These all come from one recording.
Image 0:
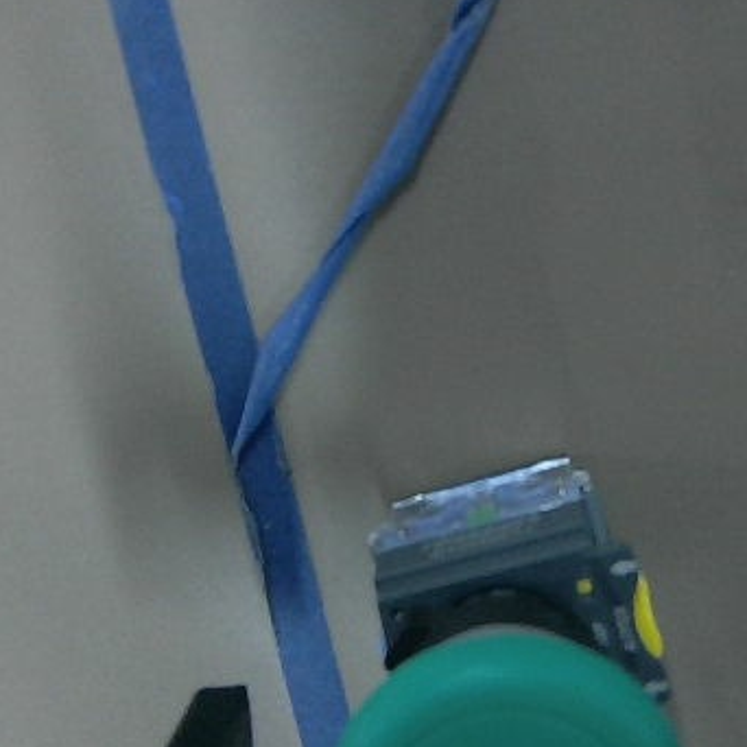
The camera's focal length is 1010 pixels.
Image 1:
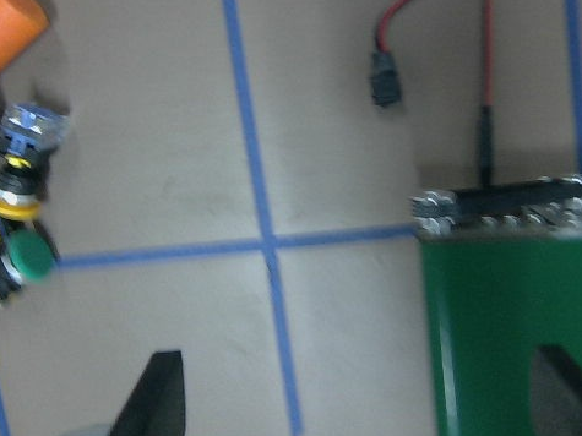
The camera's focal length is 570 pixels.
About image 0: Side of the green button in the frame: right.
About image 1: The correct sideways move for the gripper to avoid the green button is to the right.
